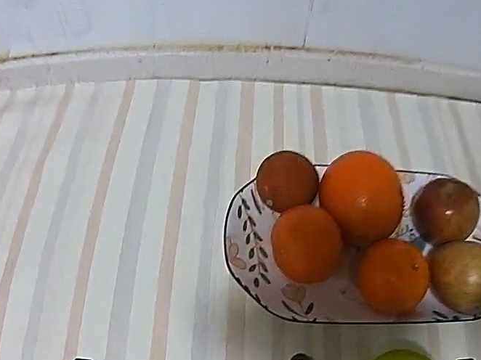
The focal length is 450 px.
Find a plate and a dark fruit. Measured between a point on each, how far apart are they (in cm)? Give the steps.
Plate: pixel (331, 302), depth ≈ 38.5 cm
Dark fruit: pixel (287, 178), depth ≈ 38.1 cm
Gap across the image ≈ 11.4 cm
Depth gap = 38.5 - 38.1 = 0.4 cm
Total distance = √(gap across the image² + depth gap²) = √(11.4² + 0.4²) = 11.4 cm
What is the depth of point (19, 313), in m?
0.37
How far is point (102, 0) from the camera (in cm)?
42.0
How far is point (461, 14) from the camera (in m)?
0.44
